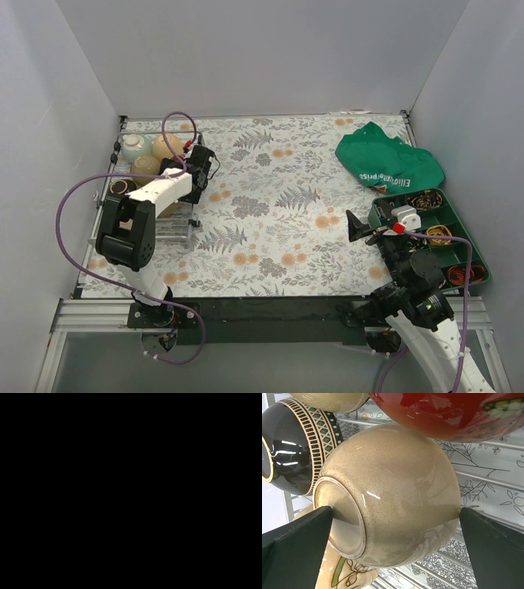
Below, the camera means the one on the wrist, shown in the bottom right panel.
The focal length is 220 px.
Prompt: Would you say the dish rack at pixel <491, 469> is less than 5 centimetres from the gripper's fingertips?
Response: Nope

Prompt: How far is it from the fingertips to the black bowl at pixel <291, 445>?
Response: 11.7 centimetres

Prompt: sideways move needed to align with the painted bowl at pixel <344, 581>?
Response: Left: 4.8 centimetres

